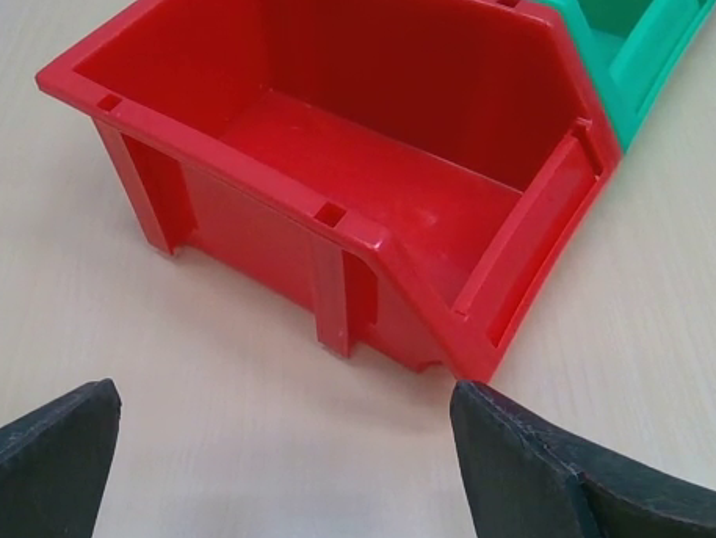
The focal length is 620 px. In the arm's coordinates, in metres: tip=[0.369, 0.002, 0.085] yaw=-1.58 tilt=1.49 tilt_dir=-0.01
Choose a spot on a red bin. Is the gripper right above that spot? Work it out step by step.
Red bin: pixel (383, 137)
Spot straight below the gripper: (311, 490)
Offset right in the image: about 0.036 m
Offset up in the image: about 0.163 m
Image right, in the arm's axes = (cos(yaw), sin(yaw)) = (cos(-1.58), sin(-1.58)) = (-0.009, -1.000)
Image up, in the arm's axes = (-sin(yaw), cos(yaw)) = (1.000, -0.009)
Move = offset right * image right + offset up * image up = 0.036 * (-0.009, -1.000) + 0.163 * (1.000, -0.009) = (0.163, -0.037) m
Target = tip + move = (0.369, 0.002) + (0.163, -0.037) = (0.532, -0.035) m
Distance to move = sqrt(0.163^2 + (-0.037)^2) = 0.167 m
Lined up (within 0.02 m)? 0.167 >= 0.02, so no
